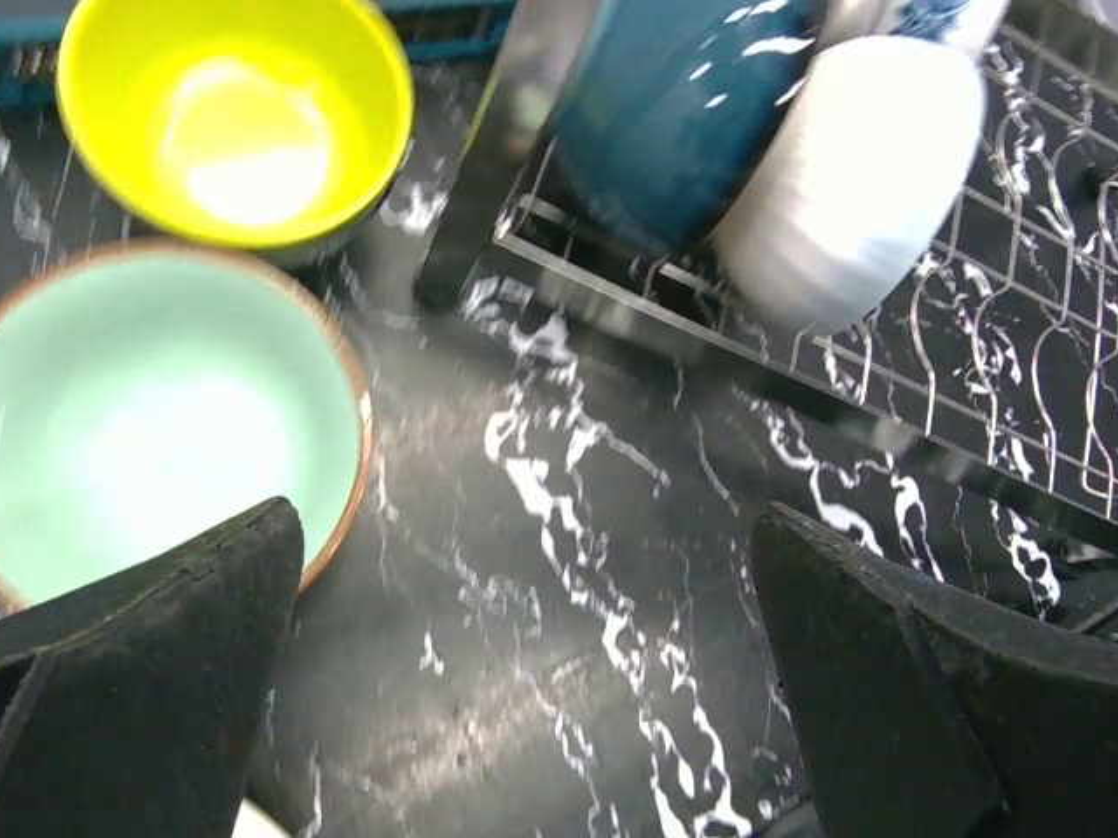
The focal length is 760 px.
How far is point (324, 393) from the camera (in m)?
0.249
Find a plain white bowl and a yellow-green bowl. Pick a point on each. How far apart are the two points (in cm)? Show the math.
Plain white bowl: at (825, 231), depth ≈ 26.9 cm
Yellow-green bowl: at (233, 100), depth ≈ 29.6 cm
Gap in the image plane ≈ 23.1 cm
Depth gap = 29.6 − 26.9 = 2.7 cm
Total distance = √(gap in the image plane² + depth gap²) = √(23.1² + 2.7²) = 23.3 cm
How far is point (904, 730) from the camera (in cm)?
8.9
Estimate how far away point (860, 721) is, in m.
0.100
